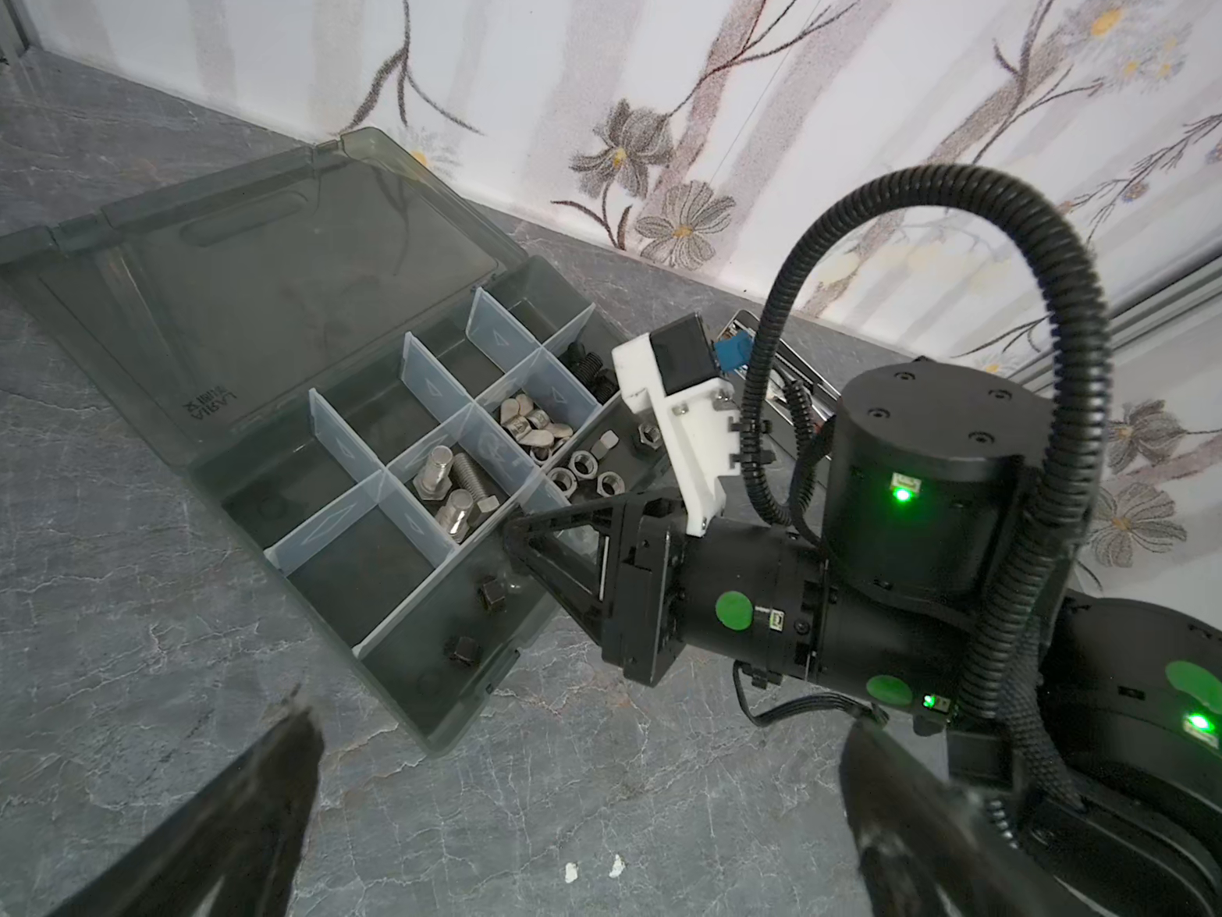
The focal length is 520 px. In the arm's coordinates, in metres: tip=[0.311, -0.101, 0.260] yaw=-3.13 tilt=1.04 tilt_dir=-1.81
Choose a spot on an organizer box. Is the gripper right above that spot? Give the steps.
Organizer box: pixel (469, 703)
Where the gripper would land: (401, 761)
Error right in the picture ~ 0.027 m
Error up in the picture ~ 0.026 m
Picture right, in the arm's axes = (cos(yaw), sin(yaw)) = (cos(-3.13), sin(-3.13)) = (-1.000, -0.012)
Picture up, in the arm's axes = (-sin(yaw), cos(yaw)) = (0.012, -1.000)
Move = error right * picture right + error up * picture up = 0.027 * (-1.000, -0.012) + 0.026 * (0.012, -1.000) = (-0.027, -0.026) m
Goal = tip + move = (0.311, -0.101) + (-0.027, -0.026) = (0.284, -0.127) m
Distance to move = sqrt((-0.027)**2 + (-0.026)**2) = 0.037 m
Lined up (within 0.02 m)? 0.037 >= 0.02, so no
